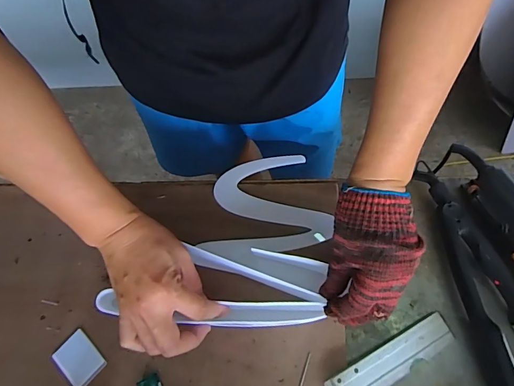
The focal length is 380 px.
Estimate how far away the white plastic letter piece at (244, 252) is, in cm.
46.3
